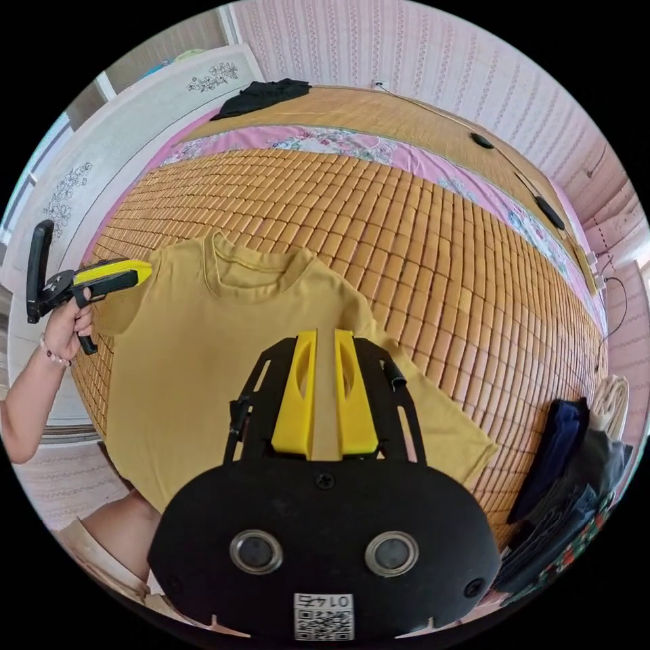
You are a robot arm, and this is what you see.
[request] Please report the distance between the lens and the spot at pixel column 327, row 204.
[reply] ~274 mm.
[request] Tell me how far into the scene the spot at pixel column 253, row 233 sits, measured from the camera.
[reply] ~271 mm.
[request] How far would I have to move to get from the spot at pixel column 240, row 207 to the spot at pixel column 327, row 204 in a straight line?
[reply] ~163 mm.
